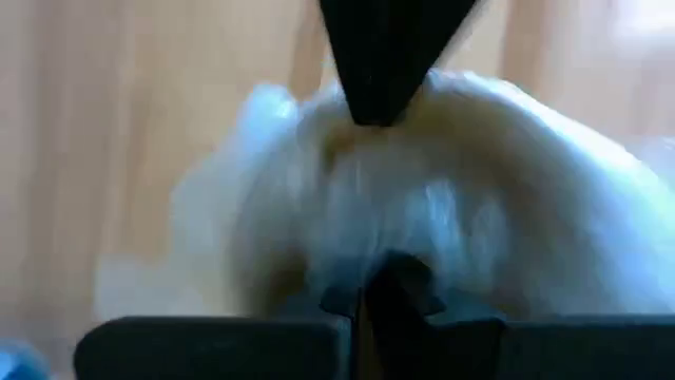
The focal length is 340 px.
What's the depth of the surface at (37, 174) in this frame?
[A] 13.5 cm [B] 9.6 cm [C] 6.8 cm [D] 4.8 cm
A
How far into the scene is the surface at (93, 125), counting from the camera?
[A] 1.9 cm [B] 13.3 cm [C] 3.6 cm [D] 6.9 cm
B
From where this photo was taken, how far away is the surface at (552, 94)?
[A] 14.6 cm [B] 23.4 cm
A
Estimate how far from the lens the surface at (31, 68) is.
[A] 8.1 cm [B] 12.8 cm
B
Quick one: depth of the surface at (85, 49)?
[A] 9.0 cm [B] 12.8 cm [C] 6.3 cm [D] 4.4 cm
B
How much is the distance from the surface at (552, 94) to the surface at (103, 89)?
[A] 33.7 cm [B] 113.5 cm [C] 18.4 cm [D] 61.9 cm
C
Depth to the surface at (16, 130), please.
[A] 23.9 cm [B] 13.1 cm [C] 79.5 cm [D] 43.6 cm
B
